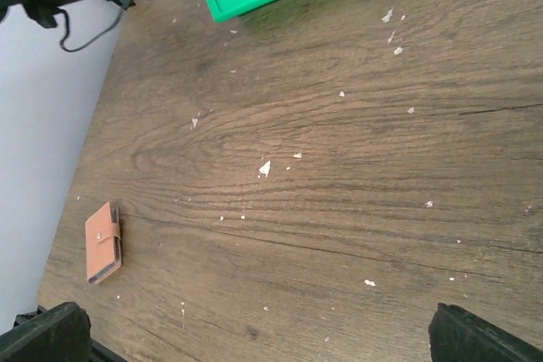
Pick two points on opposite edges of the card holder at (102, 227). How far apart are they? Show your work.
Physical size ≈ 11.1 cm
Edge pixels: (102, 207), (104, 277)
Size in pixels = √((104 - 102)² + (277 - 207)²) = 70 px
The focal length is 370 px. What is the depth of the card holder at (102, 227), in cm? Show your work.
Distance from the camera = focal length · physical size / size in pixels = 370 · 11.1 / 70 = 58.7 cm
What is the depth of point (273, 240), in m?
0.37
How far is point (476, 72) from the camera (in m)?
0.29
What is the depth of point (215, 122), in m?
0.49
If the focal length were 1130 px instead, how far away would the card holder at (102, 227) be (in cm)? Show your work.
Distance from the camera = focal length · physical size / size in pixels = 1130 · 11.1 / 70 = 179.2 cm
